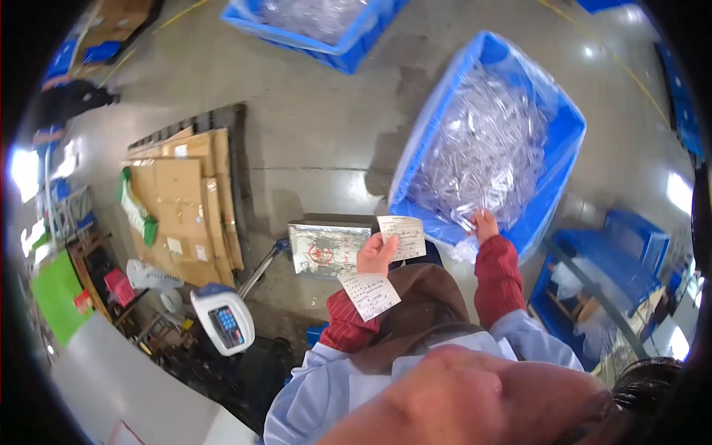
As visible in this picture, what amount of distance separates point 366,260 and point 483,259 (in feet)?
0.938

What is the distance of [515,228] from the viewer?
2.709 ft

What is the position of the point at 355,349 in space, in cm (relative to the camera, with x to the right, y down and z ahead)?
(-1.2, 21.7, 35.1)

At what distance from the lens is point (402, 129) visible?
95.0 centimetres

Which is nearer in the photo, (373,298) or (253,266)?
(373,298)

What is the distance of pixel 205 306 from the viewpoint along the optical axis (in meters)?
0.527

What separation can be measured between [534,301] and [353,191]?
1.544 m

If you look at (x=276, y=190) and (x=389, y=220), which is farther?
(x=276, y=190)

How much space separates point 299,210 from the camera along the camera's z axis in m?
1.151

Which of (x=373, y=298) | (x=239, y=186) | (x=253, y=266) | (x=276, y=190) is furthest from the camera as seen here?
(x=253, y=266)

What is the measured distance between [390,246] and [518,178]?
745mm

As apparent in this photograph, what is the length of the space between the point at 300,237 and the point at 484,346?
3.358 ft

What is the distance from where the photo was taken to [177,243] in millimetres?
1031

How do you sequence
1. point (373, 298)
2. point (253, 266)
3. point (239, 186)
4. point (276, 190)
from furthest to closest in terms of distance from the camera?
point (253, 266), point (276, 190), point (239, 186), point (373, 298)

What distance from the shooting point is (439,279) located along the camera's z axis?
1.936 feet

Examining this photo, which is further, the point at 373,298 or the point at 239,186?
the point at 239,186

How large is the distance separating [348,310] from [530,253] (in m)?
0.811

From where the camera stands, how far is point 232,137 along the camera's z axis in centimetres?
93.0

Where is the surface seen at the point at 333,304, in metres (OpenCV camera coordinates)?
(-0.047, 0.133, 0.357)

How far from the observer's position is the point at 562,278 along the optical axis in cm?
88.1

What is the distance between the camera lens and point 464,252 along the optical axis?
2.257ft

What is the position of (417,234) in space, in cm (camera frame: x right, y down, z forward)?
(9.2, 1.8, 37.3)

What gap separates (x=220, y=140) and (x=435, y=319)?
1.123 metres
